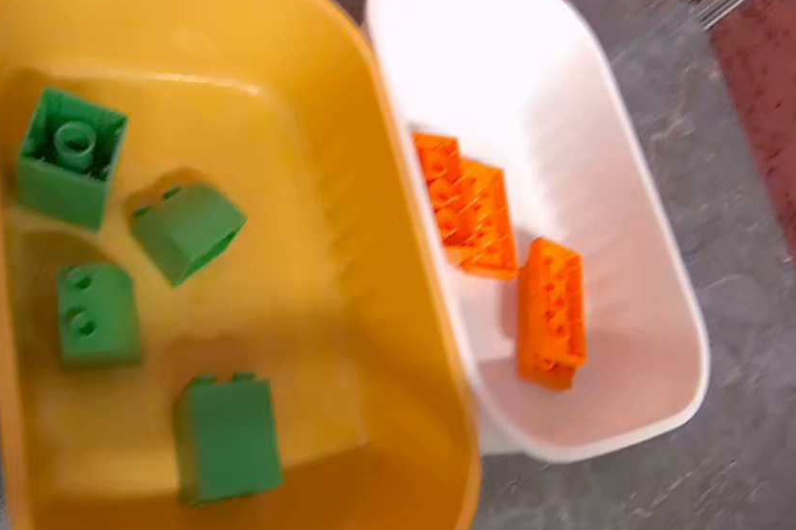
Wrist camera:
Query: Starting from the centre of the picture, which direction leads toward the green lego seen at (x=231, y=465), right or left? Return JSON.
Result: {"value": "left"}
Query: To shift the view from the studded orange lego seen at (x=549, y=342) toward the green lego seen at (x=231, y=465), should the camera pan right or left? Return JSON.
Result: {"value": "left"}
Query: If a sonar at the camera pinged, whose echo would come back first, the green lego seen at (x=231, y=465) or the studded orange lego seen at (x=549, y=342)? Return JSON.
Result: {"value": "the green lego"}
Query: To approach the studded orange lego seen at (x=549, y=342), should a gripper at the image's centre head left or right in the picture? Return JSON.
Result: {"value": "right"}
Query: After turning the picture upside down, would the green lego seen at (x=231, y=465) end up nearer the top edge than the studded orange lego seen at (x=549, y=342)? Return JSON.
Result: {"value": "yes"}
